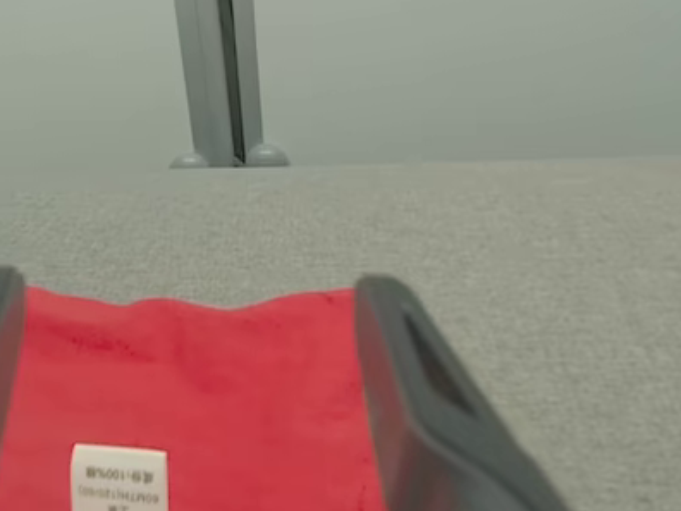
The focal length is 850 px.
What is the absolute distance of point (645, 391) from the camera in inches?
11.23

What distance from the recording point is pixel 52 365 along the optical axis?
28.6 centimetres

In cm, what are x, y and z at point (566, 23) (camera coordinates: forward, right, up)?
(70.1, 17.5, 18.5)

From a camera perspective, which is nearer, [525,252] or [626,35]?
[525,252]

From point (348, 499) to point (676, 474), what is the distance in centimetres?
9.6

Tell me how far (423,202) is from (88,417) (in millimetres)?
204

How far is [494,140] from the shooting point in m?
0.755

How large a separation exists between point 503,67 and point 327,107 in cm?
14.8

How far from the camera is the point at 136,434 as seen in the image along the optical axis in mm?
260

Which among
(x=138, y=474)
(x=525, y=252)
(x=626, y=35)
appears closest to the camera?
(x=138, y=474)

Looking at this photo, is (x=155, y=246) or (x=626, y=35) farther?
(x=626, y=35)

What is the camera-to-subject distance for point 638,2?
691mm

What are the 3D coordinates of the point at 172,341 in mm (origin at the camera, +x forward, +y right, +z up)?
(294, -61, -31)

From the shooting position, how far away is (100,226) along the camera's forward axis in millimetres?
391

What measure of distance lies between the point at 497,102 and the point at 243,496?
56.5 centimetres

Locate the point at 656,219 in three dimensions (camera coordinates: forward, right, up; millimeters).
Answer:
(389, 134, 16)

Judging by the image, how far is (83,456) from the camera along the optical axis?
7.89 inches

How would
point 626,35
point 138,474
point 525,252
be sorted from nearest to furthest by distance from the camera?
point 138,474 → point 525,252 → point 626,35

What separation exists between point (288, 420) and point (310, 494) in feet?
0.101

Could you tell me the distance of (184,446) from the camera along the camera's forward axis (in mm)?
253

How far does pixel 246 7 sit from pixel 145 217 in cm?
35.6

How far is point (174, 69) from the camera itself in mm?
719
